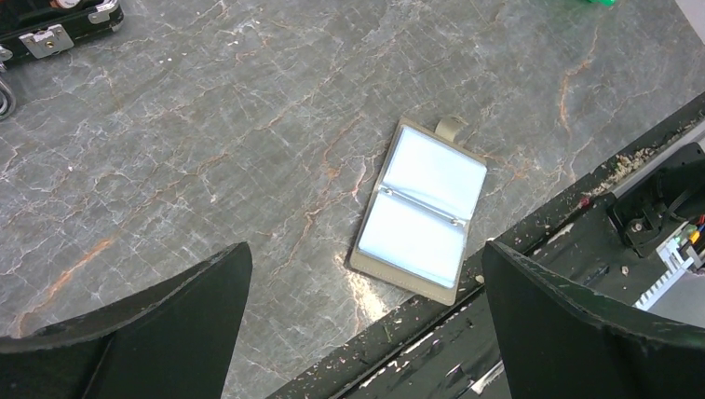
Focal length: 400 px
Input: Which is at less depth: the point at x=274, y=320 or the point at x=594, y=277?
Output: point at x=274, y=320
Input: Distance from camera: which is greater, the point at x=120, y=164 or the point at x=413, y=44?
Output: point at x=413, y=44
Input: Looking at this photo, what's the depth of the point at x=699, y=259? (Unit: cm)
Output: 47.1
